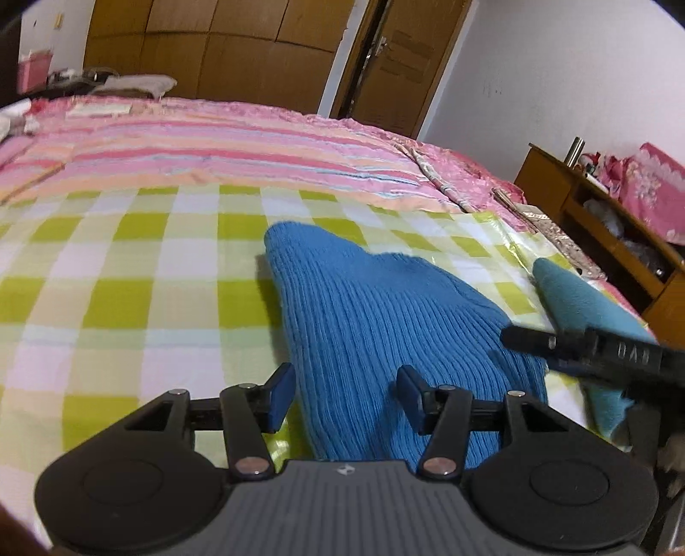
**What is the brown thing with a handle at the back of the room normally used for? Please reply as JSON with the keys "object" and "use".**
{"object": "door", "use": "opening and closing the way into a room"}

**Which of the spot at (586, 300) and the green-checked cloth at (141, 307) is at the greater distance from the camera?**
The spot at (586, 300).

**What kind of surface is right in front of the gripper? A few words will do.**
A surface covered with checked cloth

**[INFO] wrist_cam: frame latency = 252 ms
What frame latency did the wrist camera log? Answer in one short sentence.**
The log gives a frame latency of 252 ms.

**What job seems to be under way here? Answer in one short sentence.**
Someone seems to be folding or handling a piece of blue ribbed fabric with a gripper.

